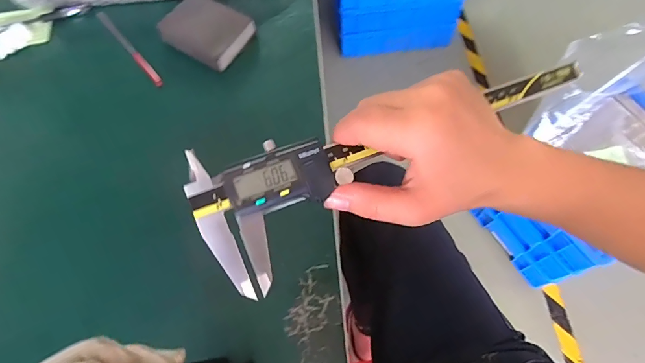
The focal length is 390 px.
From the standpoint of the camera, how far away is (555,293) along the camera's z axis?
986 mm

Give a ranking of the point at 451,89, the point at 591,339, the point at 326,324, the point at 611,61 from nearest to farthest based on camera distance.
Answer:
1. the point at 451,89
2. the point at 326,324
3. the point at 611,61
4. the point at 591,339

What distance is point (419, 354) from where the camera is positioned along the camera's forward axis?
0.470 m

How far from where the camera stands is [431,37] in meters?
1.280

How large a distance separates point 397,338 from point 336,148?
35.9 cm

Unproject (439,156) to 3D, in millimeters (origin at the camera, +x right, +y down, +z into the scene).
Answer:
(63, -13, 211)

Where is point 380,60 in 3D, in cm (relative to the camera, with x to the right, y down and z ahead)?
(20.7, -43.2, 139.9)

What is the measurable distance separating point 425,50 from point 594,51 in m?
0.613

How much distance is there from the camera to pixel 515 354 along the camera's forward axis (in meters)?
0.437

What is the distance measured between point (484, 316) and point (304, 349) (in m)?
0.287

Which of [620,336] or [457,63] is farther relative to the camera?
[457,63]

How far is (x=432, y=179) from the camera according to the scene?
217mm

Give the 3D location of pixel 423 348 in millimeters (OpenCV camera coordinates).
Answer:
(123, 203, 476)

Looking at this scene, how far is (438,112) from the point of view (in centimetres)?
20.4

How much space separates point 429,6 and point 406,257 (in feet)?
3.049

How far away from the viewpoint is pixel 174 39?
464mm

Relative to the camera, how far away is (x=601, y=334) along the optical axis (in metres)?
0.838

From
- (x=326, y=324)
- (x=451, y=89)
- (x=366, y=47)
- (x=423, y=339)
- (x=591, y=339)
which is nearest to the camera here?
(x=451, y=89)

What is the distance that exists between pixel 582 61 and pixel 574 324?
60.4cm

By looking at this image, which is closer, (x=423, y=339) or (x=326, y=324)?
(x=326, y=324)

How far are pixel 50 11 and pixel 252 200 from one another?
493mm

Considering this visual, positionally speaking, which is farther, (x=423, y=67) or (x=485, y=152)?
(x=423, y=67)

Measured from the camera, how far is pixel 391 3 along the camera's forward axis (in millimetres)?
1149
